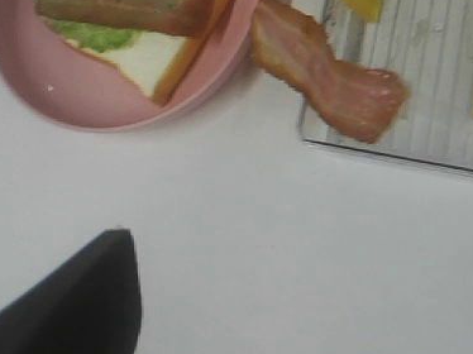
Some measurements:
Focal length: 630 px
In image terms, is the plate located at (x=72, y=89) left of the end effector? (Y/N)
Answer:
Y
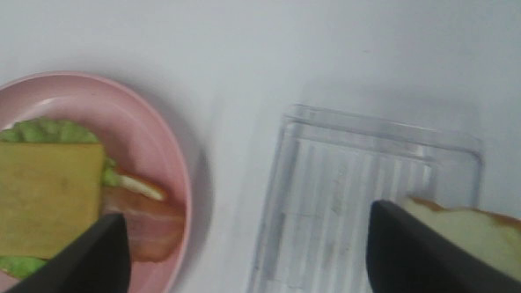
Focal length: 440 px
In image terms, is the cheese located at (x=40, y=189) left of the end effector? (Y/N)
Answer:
Y
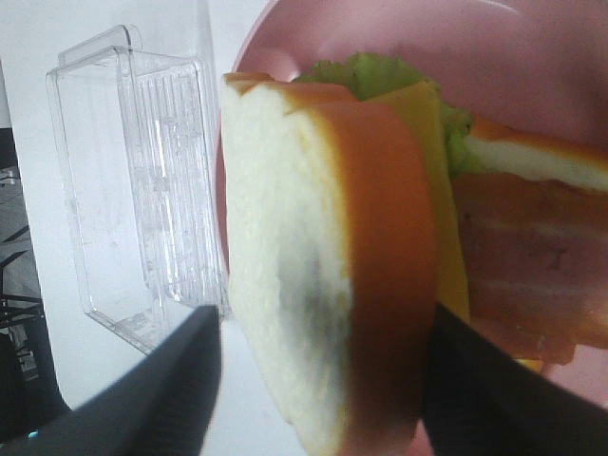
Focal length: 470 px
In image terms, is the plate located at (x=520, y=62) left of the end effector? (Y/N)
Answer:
N
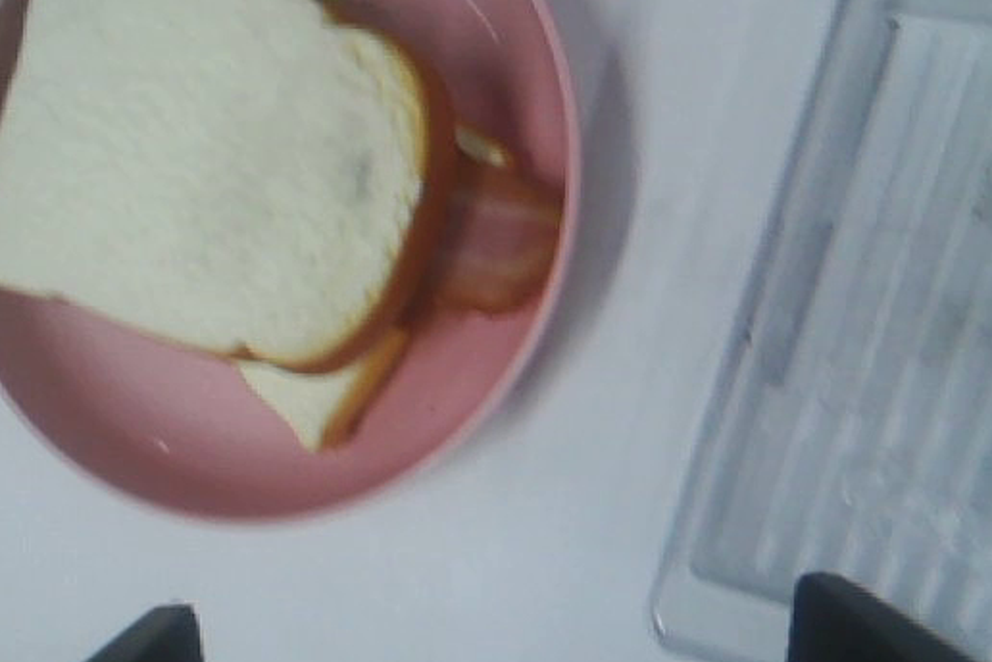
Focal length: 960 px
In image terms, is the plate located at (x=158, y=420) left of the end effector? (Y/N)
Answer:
Y
